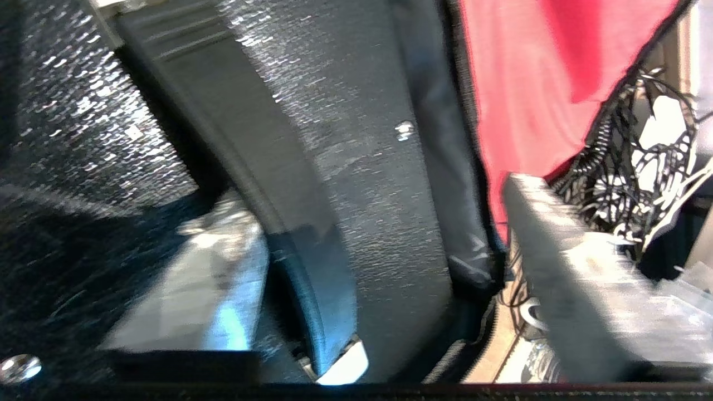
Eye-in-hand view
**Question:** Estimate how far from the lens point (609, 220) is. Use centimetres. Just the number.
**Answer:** 59.8

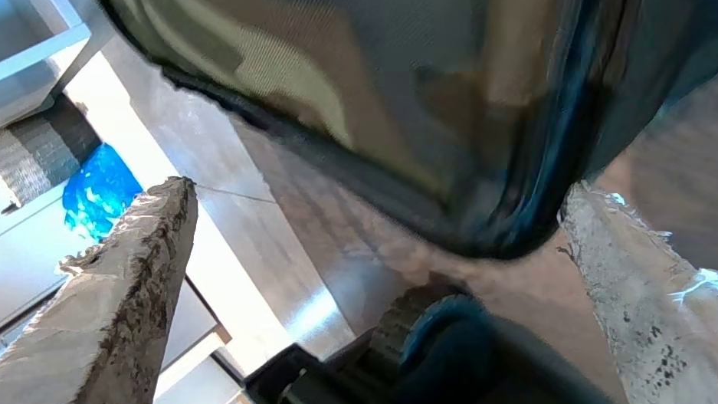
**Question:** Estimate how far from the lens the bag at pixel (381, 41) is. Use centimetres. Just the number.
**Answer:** 18.2

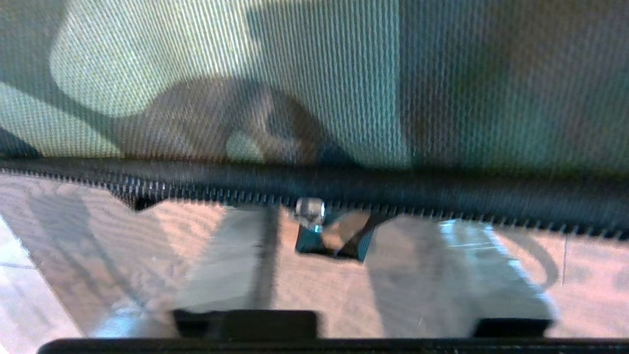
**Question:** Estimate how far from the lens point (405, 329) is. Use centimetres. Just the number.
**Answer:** 30.6

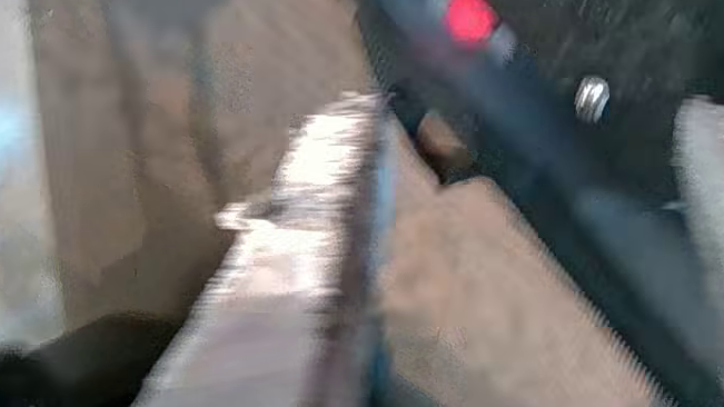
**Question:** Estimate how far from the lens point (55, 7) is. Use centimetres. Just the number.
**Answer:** 62.9

